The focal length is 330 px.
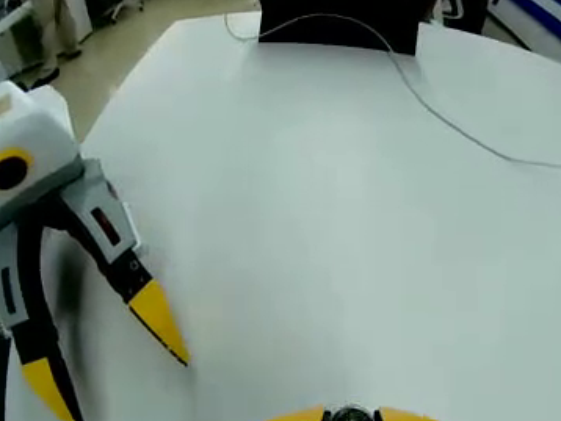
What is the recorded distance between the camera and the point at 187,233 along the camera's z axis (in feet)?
0.817

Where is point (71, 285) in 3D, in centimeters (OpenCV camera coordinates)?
(-17.6, 5.2, 22.8)

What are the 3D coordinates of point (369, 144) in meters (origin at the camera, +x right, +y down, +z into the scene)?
(0.081, -0.063, 0.298)

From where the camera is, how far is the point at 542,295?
0.641ft

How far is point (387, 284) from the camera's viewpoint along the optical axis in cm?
21.3

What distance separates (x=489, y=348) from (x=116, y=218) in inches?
10.04

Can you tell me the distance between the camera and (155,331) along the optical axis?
170mm

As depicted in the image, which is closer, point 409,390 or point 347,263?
point 409,390

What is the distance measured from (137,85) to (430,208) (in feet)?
1.285

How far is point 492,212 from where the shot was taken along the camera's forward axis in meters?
0.246

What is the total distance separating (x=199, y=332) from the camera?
0.662 feet

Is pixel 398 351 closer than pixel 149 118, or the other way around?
pixel 398 351

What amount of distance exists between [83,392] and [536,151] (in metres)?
0.497

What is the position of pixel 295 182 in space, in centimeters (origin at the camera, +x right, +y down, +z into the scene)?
(1.2, -2.3, 27.3)

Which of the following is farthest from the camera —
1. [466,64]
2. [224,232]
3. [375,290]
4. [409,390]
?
[466,64]

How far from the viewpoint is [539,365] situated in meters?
0.163

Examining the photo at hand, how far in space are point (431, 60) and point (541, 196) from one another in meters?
0.264

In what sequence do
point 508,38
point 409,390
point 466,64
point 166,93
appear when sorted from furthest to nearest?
point 508,38
point 466,64
point 166,93
point 409,390

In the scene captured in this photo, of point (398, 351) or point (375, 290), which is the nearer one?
point (398, 351)

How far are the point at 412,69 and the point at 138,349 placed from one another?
43.7 cm

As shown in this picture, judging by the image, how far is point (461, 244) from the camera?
229 millimetres

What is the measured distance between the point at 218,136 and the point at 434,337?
0.257 m

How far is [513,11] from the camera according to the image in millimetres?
2302
